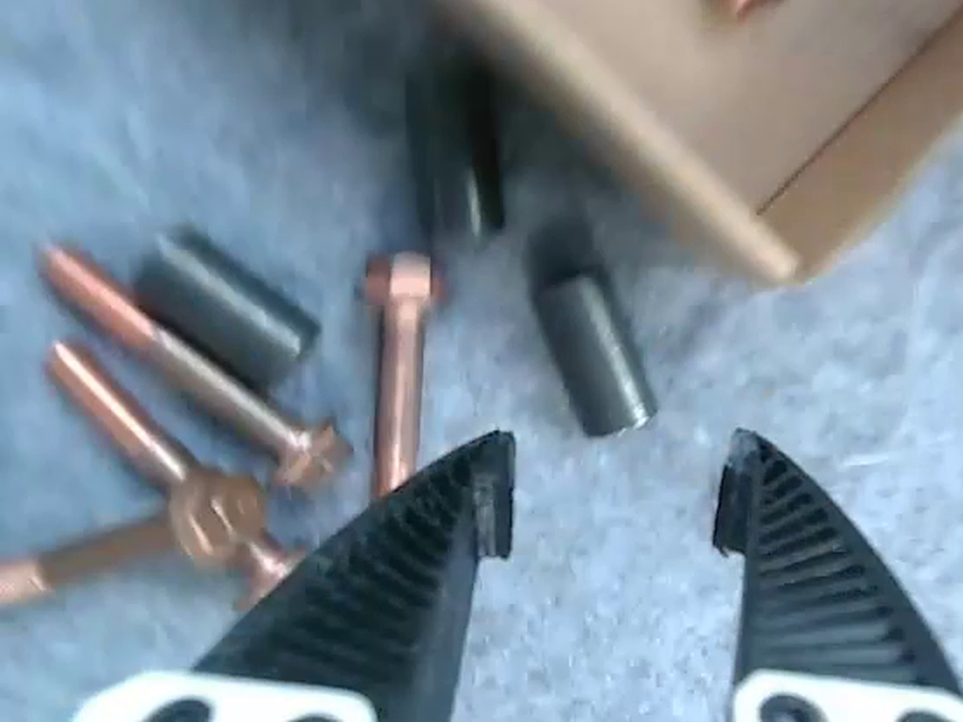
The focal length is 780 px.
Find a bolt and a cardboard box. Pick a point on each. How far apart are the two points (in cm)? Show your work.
Bolt: pixel (309, 452), depth ≈ 16.4 cm
Cardboard box: pixel (773, 131), depth ≈ 17.6 cm
Difference in the image plane ≈ 12.2 cm
Depth difference = 17.6 − 16.4 = 1.2 cm
Straight-line distance = √(difference in the image plane² + depth difference²) = √(12.2² + 1.2²) = 12.3 cm
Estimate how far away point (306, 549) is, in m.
0.179
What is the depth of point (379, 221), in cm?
17.3
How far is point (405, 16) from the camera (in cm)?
17.0
